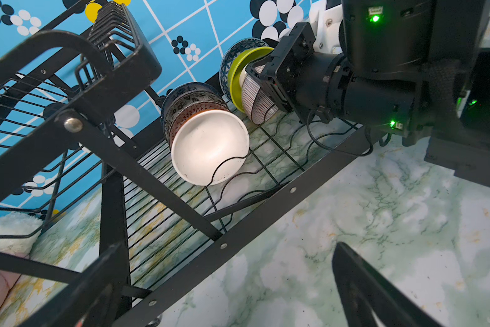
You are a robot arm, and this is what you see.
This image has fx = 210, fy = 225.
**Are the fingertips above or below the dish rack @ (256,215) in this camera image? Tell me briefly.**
The fingertips appear below the dish rack @ (256,215) in the camera image.

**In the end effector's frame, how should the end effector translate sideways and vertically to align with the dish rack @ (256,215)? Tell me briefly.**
It's 34 mm right and 88 mm down.

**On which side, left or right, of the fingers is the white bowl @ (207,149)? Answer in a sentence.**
For alignment with the white bowl @ (207,149), the direction of travel is left.

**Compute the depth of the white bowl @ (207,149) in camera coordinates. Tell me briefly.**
The camera depth at the white bowl @ (207,149) is 355 mm.

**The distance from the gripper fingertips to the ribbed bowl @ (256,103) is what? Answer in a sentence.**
The separation between the fingertips and the ribbed bowl @ (256,103) measures 244 mm.

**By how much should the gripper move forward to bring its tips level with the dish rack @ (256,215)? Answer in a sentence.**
The approach-axis offset between the TCP and the dish rack @ (256,215) is 105 mm.

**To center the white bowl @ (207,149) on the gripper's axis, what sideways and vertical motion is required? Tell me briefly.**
The gripper should go 29 mm left and 92 mm down.

